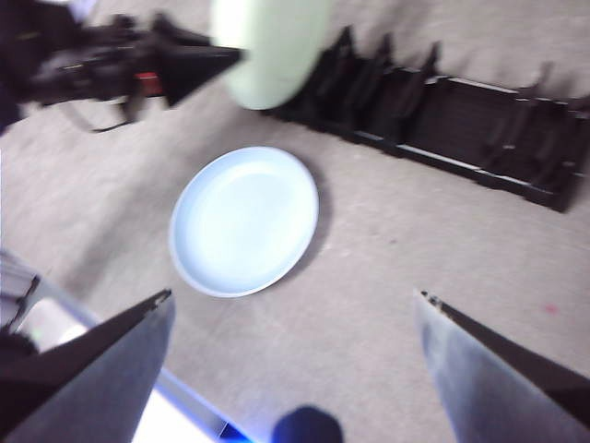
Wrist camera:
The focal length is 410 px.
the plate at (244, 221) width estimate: 0.199 meters
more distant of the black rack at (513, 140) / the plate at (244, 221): The plate
